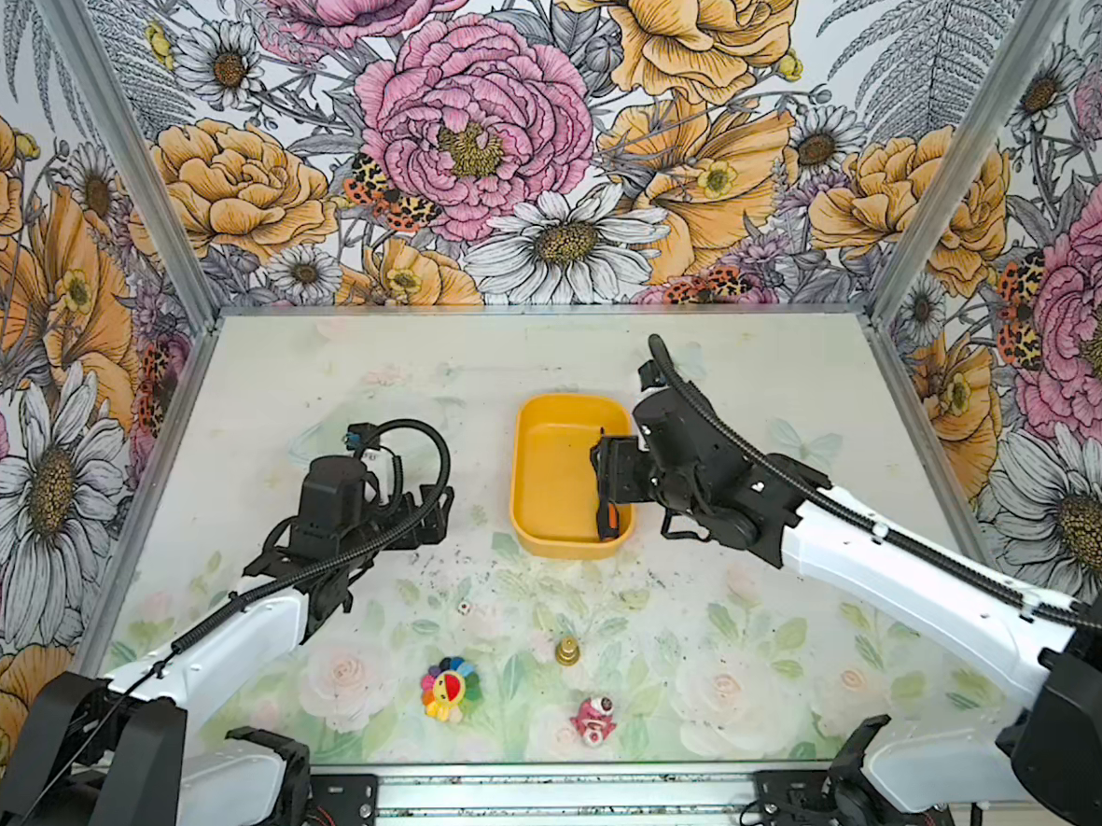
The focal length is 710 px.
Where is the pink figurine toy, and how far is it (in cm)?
(594, 723), 77.4 cm
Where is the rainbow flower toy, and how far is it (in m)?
(451, 688), 0.825 m
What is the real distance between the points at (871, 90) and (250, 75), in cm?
84.8
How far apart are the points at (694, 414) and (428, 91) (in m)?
0.655
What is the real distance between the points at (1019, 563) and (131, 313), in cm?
129.5
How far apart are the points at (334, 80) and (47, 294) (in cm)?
45.3
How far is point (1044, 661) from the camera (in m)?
0.428
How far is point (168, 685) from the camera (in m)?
0.465
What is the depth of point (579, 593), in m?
0.913
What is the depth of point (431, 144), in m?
1.033
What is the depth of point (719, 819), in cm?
77.4
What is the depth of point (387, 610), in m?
0.899
